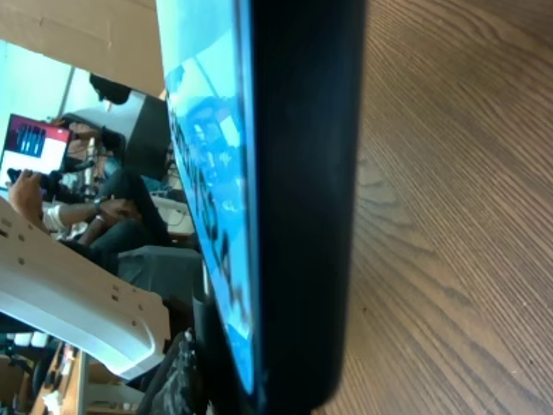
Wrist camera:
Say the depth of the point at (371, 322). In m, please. 0.406 m.
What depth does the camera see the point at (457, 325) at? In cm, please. 33.6 cm.
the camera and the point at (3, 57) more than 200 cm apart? Yes.
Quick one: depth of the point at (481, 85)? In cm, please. 36.2 cm.
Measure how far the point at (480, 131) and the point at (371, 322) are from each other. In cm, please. 17.7 cm.
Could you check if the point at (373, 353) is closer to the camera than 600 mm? Yes.
